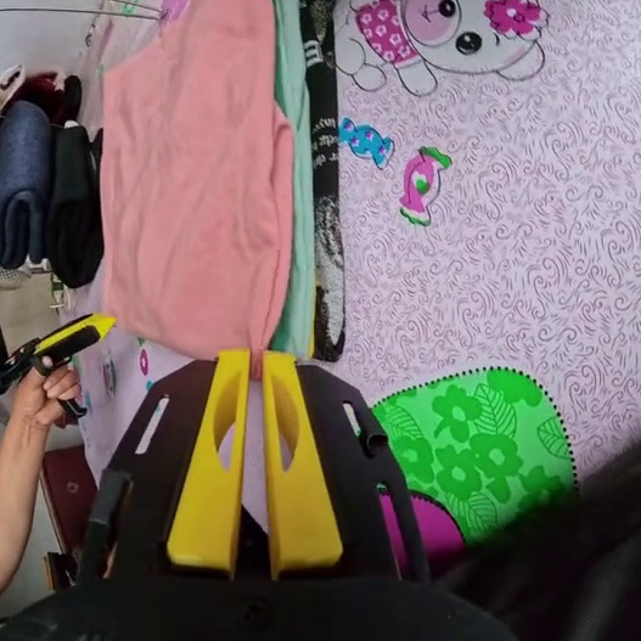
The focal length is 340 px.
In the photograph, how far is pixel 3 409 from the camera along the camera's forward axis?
2.381m

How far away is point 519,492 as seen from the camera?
186 mm

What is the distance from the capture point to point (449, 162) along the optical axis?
206mm

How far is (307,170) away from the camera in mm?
248

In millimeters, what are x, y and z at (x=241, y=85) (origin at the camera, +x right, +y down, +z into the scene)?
(-57, -198, 246)

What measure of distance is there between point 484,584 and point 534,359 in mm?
152

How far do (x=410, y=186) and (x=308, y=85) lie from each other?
0.117 metres

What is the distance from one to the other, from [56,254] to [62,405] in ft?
1.516

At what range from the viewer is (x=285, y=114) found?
24.0 centimetres

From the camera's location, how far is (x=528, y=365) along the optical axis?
0.611ft

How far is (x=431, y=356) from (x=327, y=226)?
116mm

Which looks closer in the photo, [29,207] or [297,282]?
[297,282]

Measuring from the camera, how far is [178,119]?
0.299m

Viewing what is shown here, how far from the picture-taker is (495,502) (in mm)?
196

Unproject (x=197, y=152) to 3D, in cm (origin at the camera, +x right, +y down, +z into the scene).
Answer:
(-10.8, -16.0, 28.7)

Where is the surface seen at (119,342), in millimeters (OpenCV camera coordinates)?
(-442, 43, 668)

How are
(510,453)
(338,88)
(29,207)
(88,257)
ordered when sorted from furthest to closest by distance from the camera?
(88,257) → (29,207) → (338,88) → (510,453)

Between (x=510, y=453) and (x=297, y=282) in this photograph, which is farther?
(x=297, y=282)

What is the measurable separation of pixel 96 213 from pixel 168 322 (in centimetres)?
48.3

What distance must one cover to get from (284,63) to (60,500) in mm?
4706

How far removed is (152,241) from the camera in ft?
1.105

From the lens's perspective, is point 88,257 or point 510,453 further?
point 88,257

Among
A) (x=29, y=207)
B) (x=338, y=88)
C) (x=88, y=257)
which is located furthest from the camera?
(x=88, y=257)
